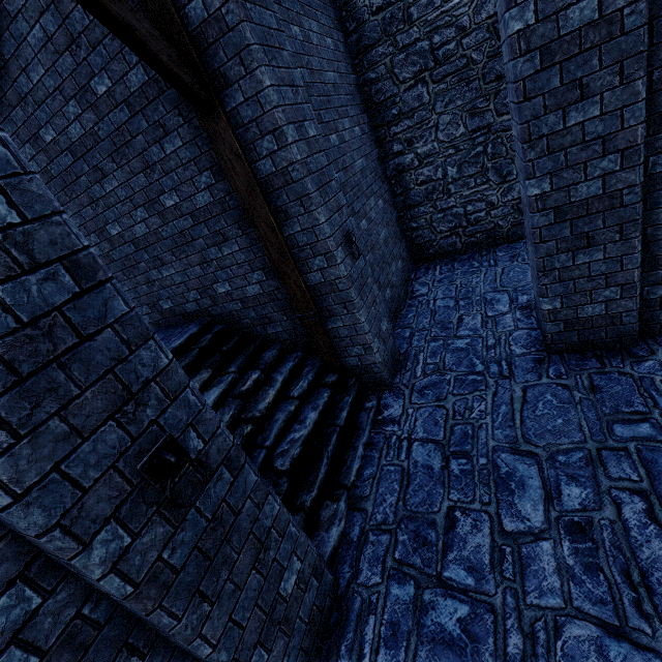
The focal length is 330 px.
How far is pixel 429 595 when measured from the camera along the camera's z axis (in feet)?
9.50

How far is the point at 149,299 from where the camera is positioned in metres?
6.37

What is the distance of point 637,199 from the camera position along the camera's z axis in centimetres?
340

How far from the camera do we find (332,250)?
14.1 feet

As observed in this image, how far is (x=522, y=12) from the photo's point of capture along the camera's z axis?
2945mm

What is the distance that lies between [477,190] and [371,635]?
836cm

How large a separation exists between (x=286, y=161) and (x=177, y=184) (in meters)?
1.90

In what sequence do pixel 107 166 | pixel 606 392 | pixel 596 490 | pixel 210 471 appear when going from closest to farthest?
pixel 210 471 < pixel 596 490 < pixel 606 392 < pixel 107 166

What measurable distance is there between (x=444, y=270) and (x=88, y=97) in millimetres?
7454

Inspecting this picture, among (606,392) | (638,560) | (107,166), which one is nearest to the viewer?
(638,560)

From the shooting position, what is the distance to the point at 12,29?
13.9 ft

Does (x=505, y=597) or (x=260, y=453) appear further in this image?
(x=260, y=453)

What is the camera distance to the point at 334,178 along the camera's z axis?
15.1ft

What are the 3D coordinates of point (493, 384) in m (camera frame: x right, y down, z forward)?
(2.27, 0.74, 4.62)

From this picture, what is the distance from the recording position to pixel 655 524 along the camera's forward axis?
8.89ft

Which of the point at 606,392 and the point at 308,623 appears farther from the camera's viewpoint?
the point at 606,392

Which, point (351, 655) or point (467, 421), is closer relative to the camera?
point (351, 655)

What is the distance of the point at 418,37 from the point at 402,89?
2.84 feet

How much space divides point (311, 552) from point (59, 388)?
8.07ft

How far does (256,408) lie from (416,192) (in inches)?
261

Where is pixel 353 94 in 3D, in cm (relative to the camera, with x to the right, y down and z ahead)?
(46, -488, 684)

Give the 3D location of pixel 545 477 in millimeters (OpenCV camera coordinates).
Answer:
(2166, 1477, 3340)

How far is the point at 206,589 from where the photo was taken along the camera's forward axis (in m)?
2.00
